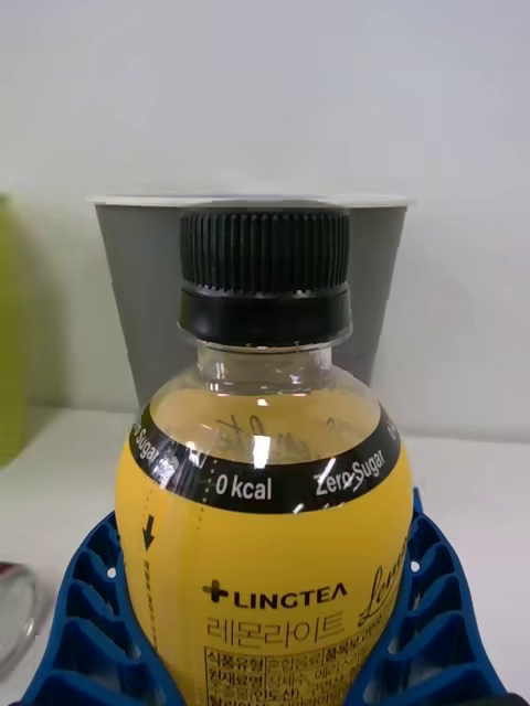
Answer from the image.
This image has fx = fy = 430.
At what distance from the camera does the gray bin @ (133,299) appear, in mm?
about 247 mm
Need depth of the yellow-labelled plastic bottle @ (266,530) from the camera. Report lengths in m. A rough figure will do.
about 0.08 m
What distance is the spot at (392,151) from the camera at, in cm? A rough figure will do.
about 34 cm
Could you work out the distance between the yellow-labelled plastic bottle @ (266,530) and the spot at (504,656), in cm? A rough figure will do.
about 24 cm
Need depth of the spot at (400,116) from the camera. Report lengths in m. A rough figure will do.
about 0.33 m
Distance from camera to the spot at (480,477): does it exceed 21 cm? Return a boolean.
true
